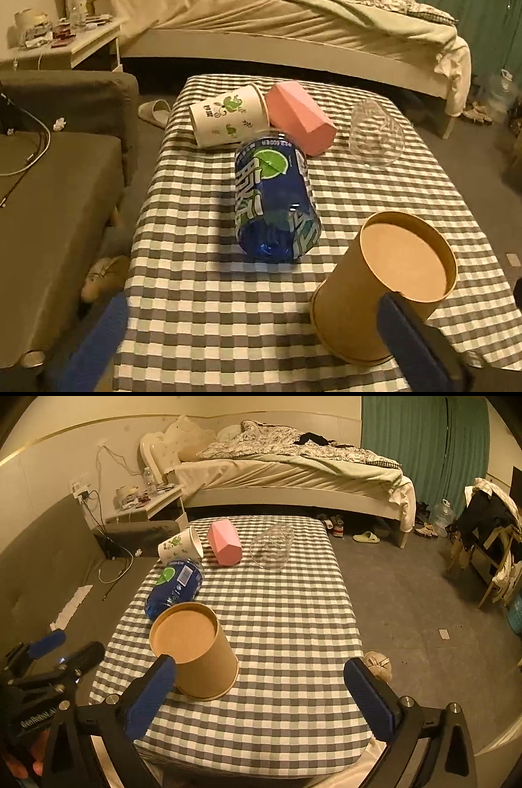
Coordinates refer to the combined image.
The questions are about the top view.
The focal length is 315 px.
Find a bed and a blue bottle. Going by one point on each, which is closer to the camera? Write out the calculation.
Bed: at (289, 8), depth ≈ 120.5 cm
Blue bottle: at (274, 203), depth ≈ 23.1 cm
Depths: 23.1 < 120.5
Closer: blue bottle
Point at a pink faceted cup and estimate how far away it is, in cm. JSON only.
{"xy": [300, 116], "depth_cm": 36.5}
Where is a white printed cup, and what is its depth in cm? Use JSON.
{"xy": [228, 116], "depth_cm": 34.1}
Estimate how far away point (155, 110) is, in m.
1.389
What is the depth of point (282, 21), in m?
1.244
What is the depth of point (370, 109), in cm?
51.1
